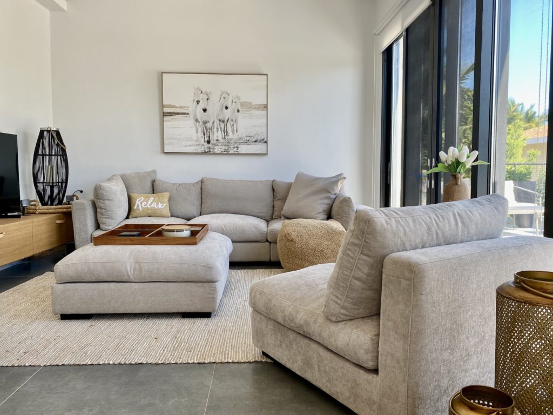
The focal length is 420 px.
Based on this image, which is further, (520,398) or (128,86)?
(128,86)

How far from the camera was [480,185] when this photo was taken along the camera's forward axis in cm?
277

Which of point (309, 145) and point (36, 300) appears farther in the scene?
point (309, 145)

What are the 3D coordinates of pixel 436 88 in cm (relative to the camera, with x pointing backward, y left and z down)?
(-339, -129, -95)

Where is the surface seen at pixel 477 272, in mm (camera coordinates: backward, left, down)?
(-1393, -665, 213)

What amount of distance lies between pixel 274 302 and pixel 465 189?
1403 millimetres

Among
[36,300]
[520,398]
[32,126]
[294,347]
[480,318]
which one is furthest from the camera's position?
[32,126]

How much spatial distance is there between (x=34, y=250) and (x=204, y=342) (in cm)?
242

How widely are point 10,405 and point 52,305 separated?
98cm

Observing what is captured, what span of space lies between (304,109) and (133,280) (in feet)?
10.8

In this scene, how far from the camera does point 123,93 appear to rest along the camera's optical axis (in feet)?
16.5

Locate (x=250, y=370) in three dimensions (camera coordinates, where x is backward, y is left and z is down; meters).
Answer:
(-1.97, 0.12, 0.76)

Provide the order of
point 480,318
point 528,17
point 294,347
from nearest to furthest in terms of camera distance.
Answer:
1. point 480,318
2. point 294,347
3. point 528,17

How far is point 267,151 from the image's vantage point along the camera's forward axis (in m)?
5.15

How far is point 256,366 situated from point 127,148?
379 cm

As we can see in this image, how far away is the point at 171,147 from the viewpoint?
506cm

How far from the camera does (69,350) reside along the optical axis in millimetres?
2170

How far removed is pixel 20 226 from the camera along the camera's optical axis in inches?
143

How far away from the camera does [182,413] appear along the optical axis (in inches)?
64.1

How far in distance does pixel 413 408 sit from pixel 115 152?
4.62 metres

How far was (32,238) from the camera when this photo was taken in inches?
149

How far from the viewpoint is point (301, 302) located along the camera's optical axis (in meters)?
1.79

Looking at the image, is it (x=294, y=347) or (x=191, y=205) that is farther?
(x=191, y=205)
